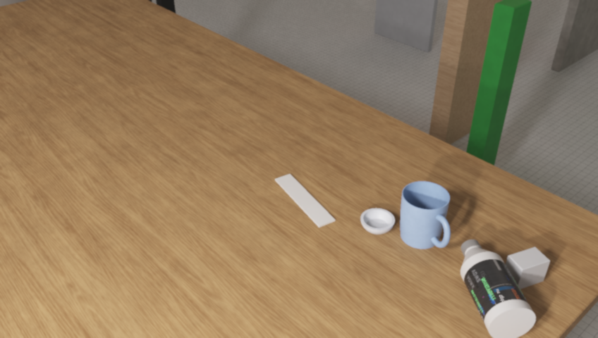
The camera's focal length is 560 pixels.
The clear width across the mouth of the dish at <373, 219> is 50 mm.
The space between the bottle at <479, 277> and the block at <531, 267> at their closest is 12 mm.
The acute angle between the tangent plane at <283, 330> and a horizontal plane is 0°.
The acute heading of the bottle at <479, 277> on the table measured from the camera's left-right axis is 83°.
